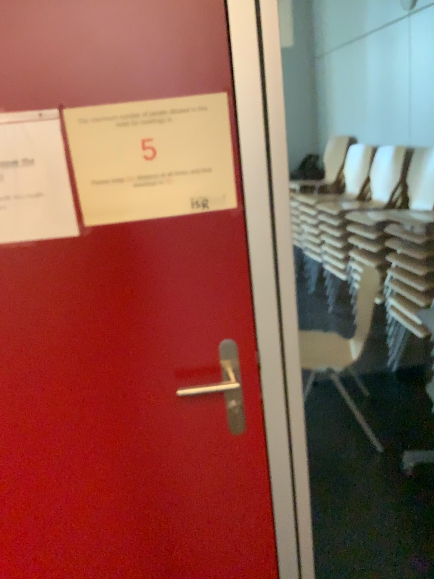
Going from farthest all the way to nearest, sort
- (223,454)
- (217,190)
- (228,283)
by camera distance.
(223,454), (228,283), (217,190)

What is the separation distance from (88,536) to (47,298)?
1.92 feet

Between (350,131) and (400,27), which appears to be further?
(400,27)

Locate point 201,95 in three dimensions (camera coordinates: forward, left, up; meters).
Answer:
(0.90, 0.03, 0.35)

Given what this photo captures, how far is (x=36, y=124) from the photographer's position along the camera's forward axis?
2.88ft

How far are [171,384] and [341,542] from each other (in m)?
1.28

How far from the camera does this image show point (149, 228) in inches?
37.8

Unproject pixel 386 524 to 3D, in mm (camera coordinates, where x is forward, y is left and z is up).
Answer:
(1953, -678, -960)

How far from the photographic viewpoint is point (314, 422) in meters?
2.65

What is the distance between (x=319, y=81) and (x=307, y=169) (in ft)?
1.46

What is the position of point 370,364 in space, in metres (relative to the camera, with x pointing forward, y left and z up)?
(3.09, -0.97, -0.51)

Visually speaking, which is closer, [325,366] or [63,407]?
[63,407]

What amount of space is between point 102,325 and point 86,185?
0.93ft

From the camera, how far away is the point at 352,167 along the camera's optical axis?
2.62m

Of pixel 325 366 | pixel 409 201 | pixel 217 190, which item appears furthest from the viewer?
pixel 409 201

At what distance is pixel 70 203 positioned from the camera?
3.03ft

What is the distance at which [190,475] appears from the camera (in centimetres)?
113

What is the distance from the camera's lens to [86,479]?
43.4 inches

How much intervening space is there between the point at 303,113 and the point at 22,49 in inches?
74.8

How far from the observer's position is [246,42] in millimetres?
882

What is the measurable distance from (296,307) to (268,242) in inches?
71.9

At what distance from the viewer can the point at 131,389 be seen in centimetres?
105
